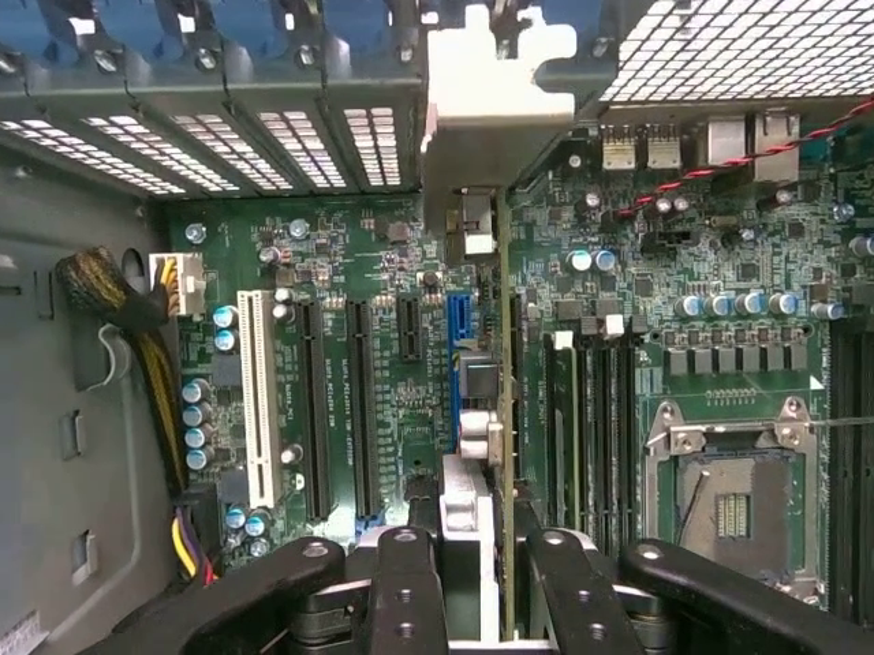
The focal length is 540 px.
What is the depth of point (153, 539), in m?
0.21
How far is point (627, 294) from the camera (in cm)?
22.5
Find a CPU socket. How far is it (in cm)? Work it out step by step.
Pixel: (732, 498)
Edges: (643, 497), (818, 497)
Size in the image = 818 - 643 = 175 px
Real size ~ 7.8 cm
Depth = focal length * real size / size in the image = 540 * 7.8 / 175 = 24.1 cm
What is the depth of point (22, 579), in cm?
14.0
